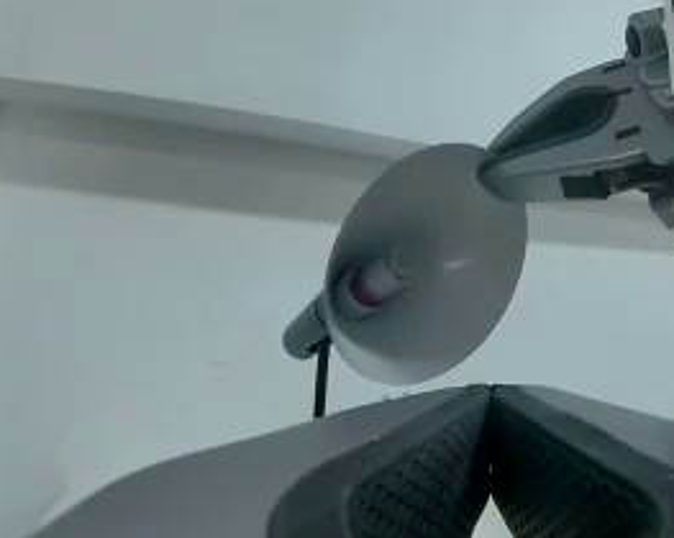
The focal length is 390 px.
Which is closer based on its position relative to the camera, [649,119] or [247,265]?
[649,119]

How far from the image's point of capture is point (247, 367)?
30.68 inches

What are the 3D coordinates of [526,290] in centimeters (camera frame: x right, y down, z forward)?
(44.2, 6.5, 85.2)

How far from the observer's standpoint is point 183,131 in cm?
74.8

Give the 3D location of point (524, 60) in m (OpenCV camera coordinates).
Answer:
(0.383, -0.457, 0.689)

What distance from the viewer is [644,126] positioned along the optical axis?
13.3 cm

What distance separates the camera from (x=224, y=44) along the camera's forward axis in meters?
0.606

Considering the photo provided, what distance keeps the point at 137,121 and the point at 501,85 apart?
28.59 inches

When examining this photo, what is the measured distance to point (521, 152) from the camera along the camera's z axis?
19.6cm

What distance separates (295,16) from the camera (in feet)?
2.034

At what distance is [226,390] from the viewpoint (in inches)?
30.51

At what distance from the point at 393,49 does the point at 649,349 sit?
1109 millimetres

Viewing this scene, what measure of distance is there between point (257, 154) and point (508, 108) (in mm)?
516

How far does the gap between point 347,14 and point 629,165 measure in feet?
2.163

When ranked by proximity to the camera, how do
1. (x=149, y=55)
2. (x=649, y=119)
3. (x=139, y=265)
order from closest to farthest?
(x=649, y=119) → (x=149, y=55) → (x=139, y=265)

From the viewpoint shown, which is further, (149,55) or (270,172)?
(270,172)

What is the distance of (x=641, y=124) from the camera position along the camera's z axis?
13.5 centimetres

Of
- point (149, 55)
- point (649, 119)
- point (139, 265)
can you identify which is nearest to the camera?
point (649, 119)

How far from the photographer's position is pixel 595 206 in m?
0.875

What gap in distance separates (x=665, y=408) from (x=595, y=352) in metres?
0.411

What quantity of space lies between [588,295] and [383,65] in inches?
30.53

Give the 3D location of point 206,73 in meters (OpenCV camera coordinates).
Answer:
(-0.228, -0.302, 0.605)

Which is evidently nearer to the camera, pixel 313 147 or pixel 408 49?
pixel 408 49
